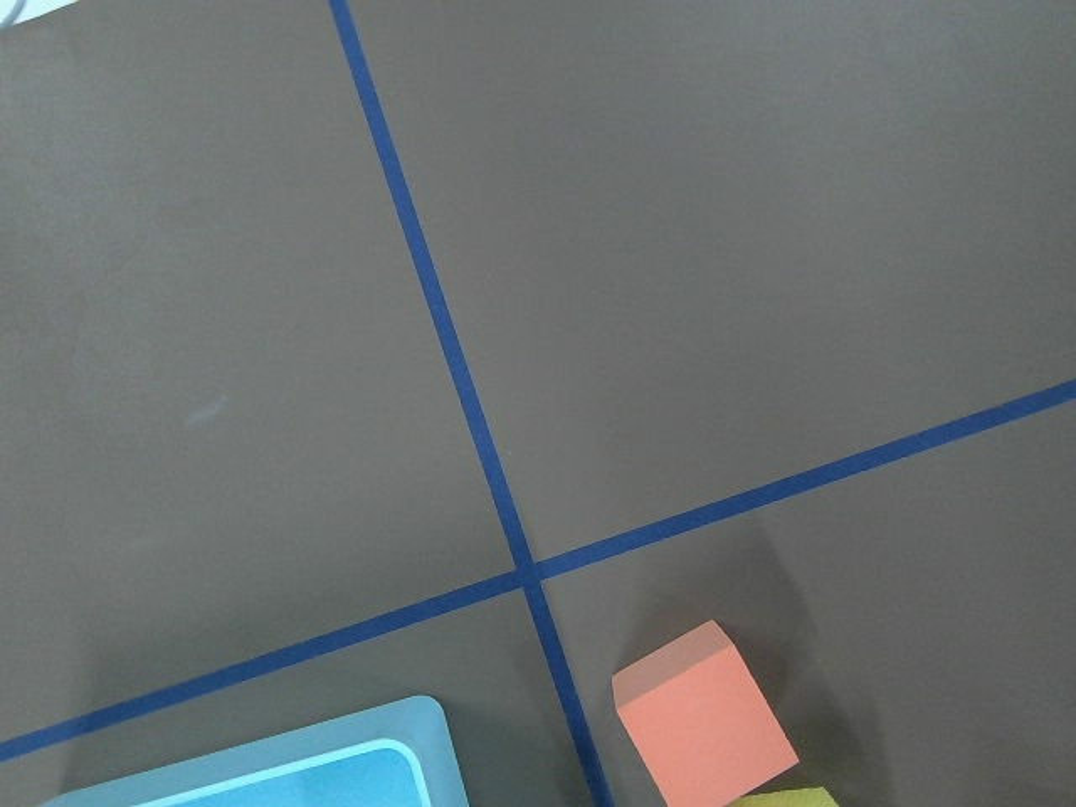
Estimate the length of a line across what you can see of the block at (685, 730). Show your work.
Actual span ≈ 6.2 cm
Edges: (640, 756), (759, 689)
Span in the image = √((759 - 640)² + (756 - 689)²) = 137 px
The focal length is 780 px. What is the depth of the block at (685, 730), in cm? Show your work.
Depth = focal length · actual span / span in the image = 780 · 6.2 / 137 = 35.3 cm
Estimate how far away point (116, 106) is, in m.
0.45
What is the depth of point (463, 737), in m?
0.42
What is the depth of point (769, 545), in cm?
41.7
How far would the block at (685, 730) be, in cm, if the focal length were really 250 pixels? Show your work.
Depth = focal length · actual span / span in the image = 250 · 6.2 / 137 = 11.3 cm
